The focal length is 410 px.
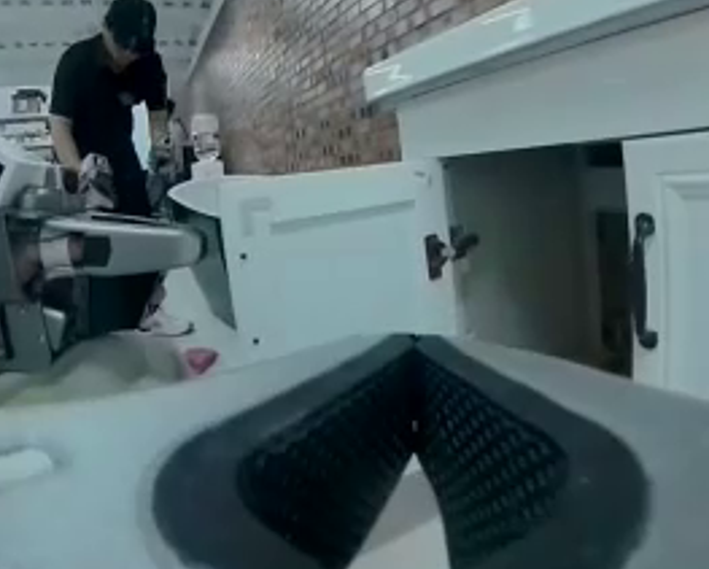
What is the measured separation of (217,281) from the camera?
1902 mm

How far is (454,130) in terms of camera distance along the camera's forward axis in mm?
477

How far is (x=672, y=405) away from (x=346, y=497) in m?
0.070

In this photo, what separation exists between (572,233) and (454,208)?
34.8 centimetres

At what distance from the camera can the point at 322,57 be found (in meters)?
1.703

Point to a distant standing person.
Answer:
[114, 117]

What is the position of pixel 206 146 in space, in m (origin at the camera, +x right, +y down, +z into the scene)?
(-1.434, -1.211, 3.661)

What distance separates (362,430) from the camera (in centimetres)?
9.7

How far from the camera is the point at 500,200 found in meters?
0.632

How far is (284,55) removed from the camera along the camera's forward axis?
2.117 meters

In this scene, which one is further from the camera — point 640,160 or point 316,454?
point 640,160

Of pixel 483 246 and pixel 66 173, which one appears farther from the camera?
pixel 483 246

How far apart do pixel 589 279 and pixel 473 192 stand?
0.419 metres

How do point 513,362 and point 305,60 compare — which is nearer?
point 513,362

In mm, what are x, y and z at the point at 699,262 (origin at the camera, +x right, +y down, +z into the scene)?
(273, 4, 269)

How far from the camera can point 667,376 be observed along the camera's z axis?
324 mm

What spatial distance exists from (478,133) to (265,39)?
97.94 inches

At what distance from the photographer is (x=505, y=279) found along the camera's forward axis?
674mm
